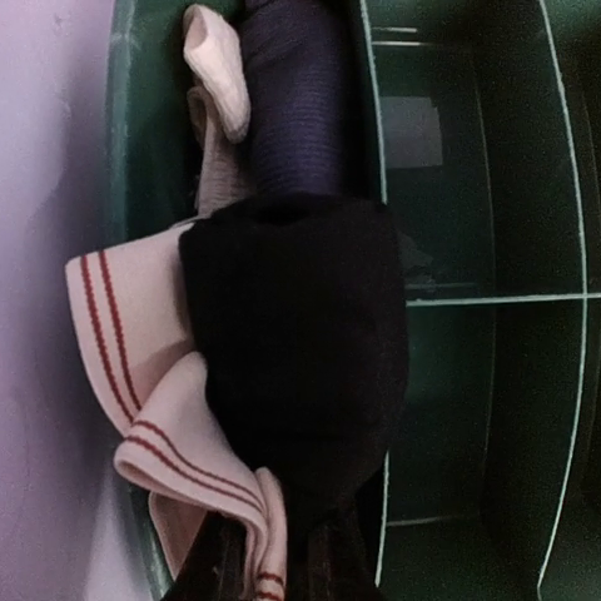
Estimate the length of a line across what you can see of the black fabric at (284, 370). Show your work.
Actual size ≈ 4.1 cm
Edges: (208, 381), (407, 353)
Size in pixels = √((407 − 208)² + (381 − 353)²) = 201 px
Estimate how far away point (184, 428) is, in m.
0.074
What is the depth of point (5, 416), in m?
0.077
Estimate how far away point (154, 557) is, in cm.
9.9
